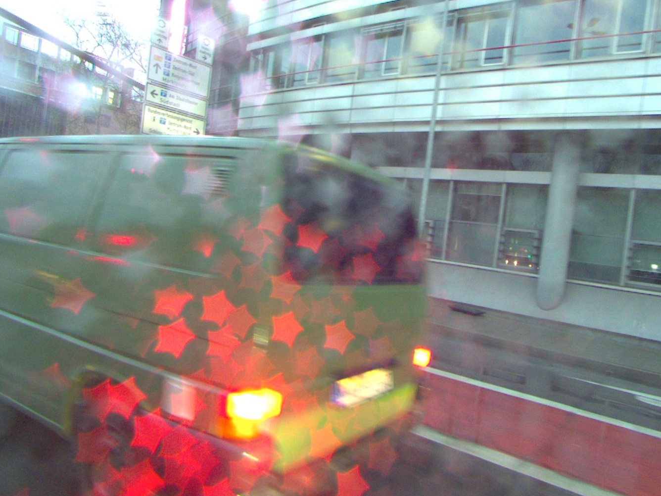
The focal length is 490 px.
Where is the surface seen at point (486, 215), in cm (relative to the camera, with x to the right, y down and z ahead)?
(565, -115, 1710)

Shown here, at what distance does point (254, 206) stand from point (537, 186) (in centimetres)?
1123

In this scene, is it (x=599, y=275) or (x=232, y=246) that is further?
(x=599, y=275)

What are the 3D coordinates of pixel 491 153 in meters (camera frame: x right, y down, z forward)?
(4.30, -2.42, 12.65)

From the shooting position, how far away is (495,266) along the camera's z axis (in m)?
12.3

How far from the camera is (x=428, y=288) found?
123 inches

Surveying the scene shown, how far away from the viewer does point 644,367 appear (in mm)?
7620

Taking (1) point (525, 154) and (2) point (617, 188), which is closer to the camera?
(2) point (617, 188)

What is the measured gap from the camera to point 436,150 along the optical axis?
13.7m

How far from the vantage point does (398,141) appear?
47.1 feet

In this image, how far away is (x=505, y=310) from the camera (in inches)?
442

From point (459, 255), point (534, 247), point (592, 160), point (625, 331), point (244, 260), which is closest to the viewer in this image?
point (244, 260)

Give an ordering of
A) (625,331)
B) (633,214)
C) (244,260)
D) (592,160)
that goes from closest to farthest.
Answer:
(244,260), (625,331), (633,214), (592,160)

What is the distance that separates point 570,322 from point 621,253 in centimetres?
203

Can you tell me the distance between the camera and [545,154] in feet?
38.6

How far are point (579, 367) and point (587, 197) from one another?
5188 mm

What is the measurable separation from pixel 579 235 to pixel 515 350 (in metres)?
4.23

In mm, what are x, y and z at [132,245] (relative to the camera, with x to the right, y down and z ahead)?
(-931, -14, 2441)

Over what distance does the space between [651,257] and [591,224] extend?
4.87ft

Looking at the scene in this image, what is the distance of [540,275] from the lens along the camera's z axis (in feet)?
37.5

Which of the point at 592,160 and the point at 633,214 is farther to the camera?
the point at 592,160

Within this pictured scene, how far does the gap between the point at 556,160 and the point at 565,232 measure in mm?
1627

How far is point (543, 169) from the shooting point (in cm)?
1175
